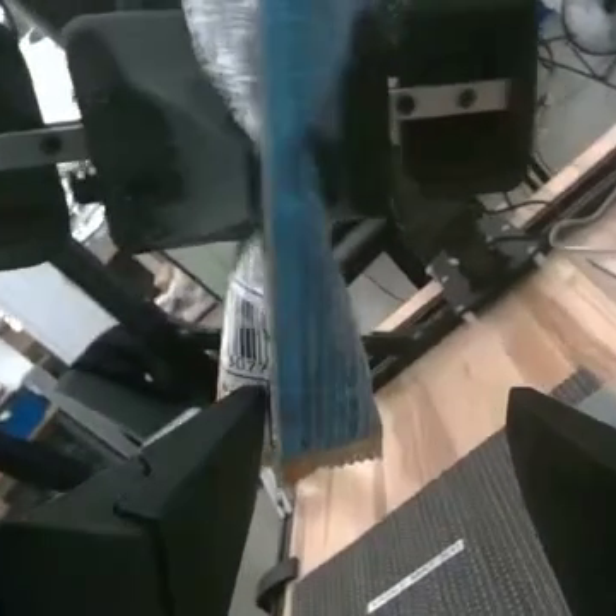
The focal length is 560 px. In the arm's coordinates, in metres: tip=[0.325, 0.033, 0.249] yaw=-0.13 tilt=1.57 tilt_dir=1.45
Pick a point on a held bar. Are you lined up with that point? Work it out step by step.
Held bar: at (296, 240)
Where the gripper would land if it went straight down: (387, 406)
Offset right in the picture ~ 0.009 m (as if seen from straight overhead; perspective puts the point's pixel left of the landing spot)
Offset up in the picture ~ -0.001 m
Picture right, in the arm's axes = (cos(yaw), sin(yaw)) = (cos(-0.13), sin(-0.13)) = (0.992, -0.130)
Picture up, in the arm's axes = (-sin(yaw), cos(yaw)) = (0.130, 0.992)
Move = offset right * picture right + offset up * picture up = 0.009 * (0.992, -0.130) + (-0.001) * (0.130, 0.992) = (0.009, -0.002) m
New position = tip + move = (0.325, 0.033) + (0.009, -0.002) = (0.334, 0.031) m
Distance to move = sqrt(0.009**2 + (-0.002)**2) = 0.009 m
Lined up (within 0.02 m)? 0.009 < 0.02, so yes
